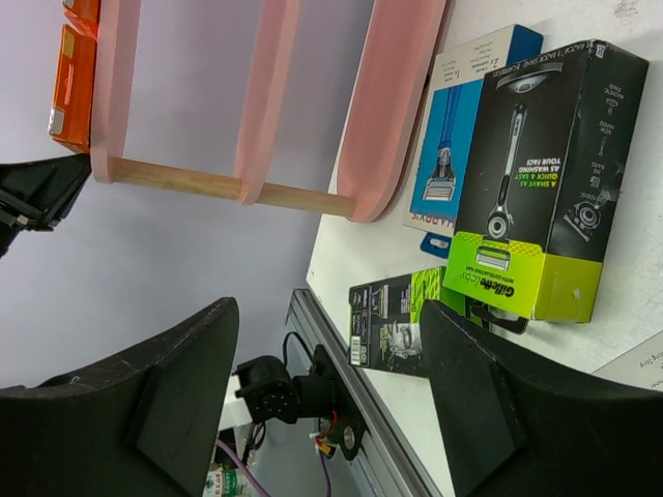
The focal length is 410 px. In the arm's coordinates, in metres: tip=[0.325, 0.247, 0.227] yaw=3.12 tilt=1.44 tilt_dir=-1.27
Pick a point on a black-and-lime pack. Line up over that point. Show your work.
Black-and-lime pack: pixel (551, 140)
Going straight down, the gripper lands at: (649, 330)
Error right in the picture ≈ -0.015 m
Error up in the picture ≈ 0.126 m
Picture right, in the arm's axes = (cos(yaw), sin(yaw)) = (cos(3.12), sin(3.12)) = (-1.000, 0.022)
Picture up, in the arm's axes = (-sin(yaw), cos(yaw)) = (-0.022, -1.000)
Move = error right × picture right + error up × picture up = -0.015 × (-1.000, 0.022) + 0.126 × (-0.022, -1.000) = (0.012, -0.126) m
Goal = tip + move = (0.325, 0.247) + (0.012, -0.126) = (0.337, 0.121) m
Distance to move = √(0.012² + (-0.126)²) = 0.127 m
Lined up already (within 0.02 m)? 0.127 ≥ 0.02, so no
